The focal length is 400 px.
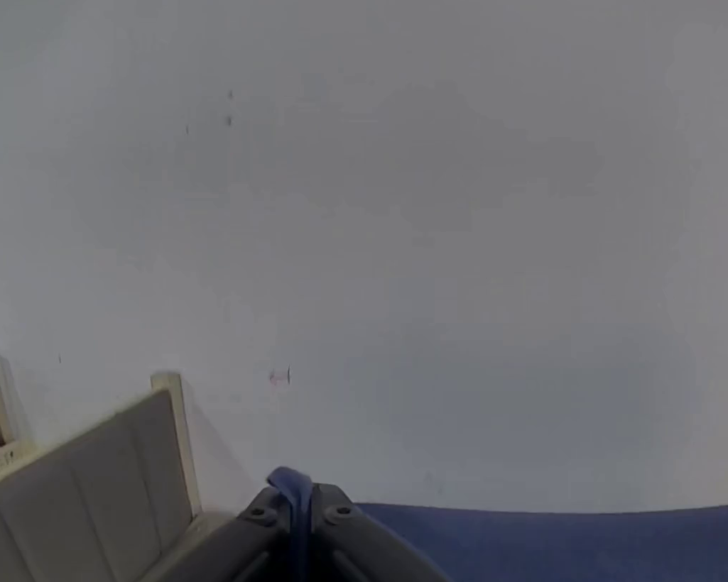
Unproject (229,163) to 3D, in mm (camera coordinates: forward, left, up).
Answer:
(774, 267, 267)

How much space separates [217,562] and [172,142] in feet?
2.995

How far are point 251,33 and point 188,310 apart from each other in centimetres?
62.6

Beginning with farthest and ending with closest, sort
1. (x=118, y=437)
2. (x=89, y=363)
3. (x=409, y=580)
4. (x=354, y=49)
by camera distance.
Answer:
(x=89, y=363) > (x=354, y=49) > (x=118, y=437) > (x=409, y=580)

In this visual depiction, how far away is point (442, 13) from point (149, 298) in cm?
87.7

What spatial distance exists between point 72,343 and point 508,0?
133.3cm

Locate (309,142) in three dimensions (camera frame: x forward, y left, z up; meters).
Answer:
(0.740, 0.098, 0.287)

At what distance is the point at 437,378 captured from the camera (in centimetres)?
75.4

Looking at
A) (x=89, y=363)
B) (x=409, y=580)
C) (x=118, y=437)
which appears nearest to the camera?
(x=409, y=580)

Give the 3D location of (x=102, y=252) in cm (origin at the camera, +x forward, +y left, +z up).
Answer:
(86.3, 64.5, 10.9)

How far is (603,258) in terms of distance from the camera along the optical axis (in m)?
0.665

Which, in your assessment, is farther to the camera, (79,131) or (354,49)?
(79,131)

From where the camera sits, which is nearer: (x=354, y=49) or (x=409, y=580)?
(x=409, y=580)

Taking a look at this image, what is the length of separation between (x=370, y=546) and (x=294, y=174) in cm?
74.7

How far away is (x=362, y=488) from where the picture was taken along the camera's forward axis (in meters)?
0.813

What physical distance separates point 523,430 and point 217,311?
0.677 meters

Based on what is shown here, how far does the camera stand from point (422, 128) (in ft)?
2.289

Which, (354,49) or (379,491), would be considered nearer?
(354,49)

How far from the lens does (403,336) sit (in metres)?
0.756

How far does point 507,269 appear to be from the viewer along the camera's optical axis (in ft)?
2.310

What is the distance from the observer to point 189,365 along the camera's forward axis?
0.853m

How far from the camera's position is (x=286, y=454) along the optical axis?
0.837 metres

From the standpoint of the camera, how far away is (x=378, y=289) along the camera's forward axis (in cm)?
75.4
